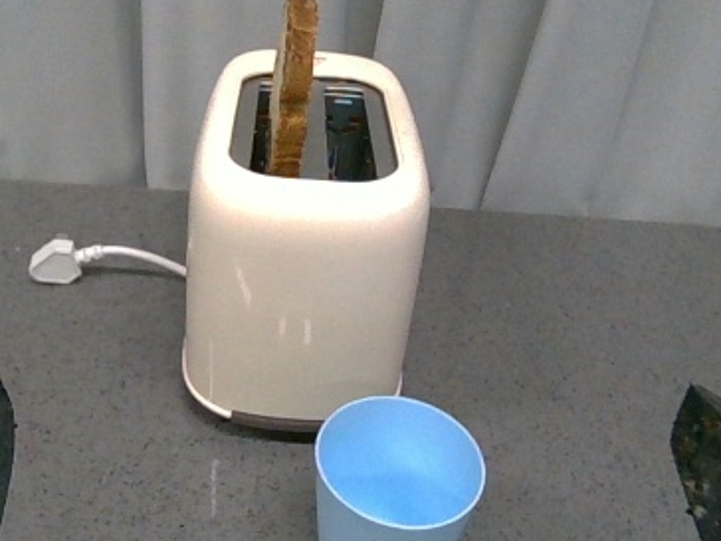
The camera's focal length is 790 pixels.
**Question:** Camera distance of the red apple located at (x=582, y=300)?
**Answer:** Red apple not found

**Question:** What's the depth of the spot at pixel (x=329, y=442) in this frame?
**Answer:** ~386 mm

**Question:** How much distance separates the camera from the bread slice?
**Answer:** ~386 mm

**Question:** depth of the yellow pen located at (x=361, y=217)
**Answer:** Yellow pen not found

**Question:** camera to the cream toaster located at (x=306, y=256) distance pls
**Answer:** ~402 mm

